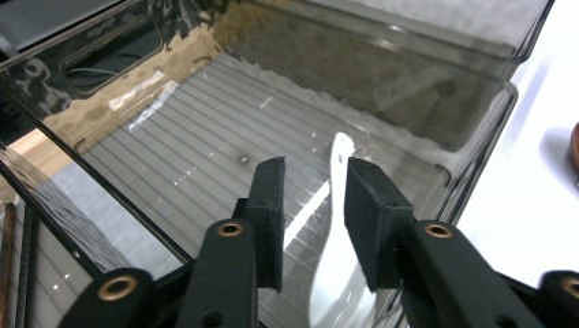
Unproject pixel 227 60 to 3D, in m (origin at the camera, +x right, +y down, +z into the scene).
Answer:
(-0.060, -0.100, 0.287)

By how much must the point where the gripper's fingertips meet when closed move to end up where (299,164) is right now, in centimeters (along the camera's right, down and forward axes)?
(-0.2, -0.7, 10.0)

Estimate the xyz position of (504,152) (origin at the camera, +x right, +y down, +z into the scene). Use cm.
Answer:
(15.2, -0.8, 20.9)

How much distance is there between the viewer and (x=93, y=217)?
0.203 meters

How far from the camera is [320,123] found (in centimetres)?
23.3

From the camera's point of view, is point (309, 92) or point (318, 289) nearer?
point (318, 289)

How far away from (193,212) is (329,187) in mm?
93

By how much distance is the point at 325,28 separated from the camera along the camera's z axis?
0.623ft

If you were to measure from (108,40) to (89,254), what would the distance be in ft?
0.602

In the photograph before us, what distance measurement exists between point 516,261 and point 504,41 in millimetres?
206

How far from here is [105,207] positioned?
0.679 feet

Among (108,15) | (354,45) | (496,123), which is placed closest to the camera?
(496,123)

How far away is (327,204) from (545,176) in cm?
14.7

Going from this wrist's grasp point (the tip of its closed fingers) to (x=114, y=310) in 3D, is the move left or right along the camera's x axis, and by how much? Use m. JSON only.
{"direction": "left", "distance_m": 0.041}

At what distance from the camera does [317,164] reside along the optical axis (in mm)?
212

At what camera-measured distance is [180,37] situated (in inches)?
10.62

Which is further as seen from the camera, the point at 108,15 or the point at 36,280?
the point at 108,15

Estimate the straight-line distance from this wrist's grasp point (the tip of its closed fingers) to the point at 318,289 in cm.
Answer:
8.1

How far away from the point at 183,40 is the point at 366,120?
0.183 m

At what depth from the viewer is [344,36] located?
0.608 feet

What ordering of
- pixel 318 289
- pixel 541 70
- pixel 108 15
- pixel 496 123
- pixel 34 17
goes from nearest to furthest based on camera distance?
pixel 496 123 → pixel 318 289 → pixel 108 15 → pixel 541 70 → pixel 34 17

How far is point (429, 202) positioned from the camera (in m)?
0.189

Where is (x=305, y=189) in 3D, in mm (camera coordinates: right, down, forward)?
(11, 17, 201)

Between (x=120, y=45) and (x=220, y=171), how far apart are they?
132 millimetres

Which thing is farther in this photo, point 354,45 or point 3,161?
point 354,45

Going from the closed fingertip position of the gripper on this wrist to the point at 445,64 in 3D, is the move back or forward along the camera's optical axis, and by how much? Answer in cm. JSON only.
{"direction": "forward", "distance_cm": 4.6}

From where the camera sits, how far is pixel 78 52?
0.213 m
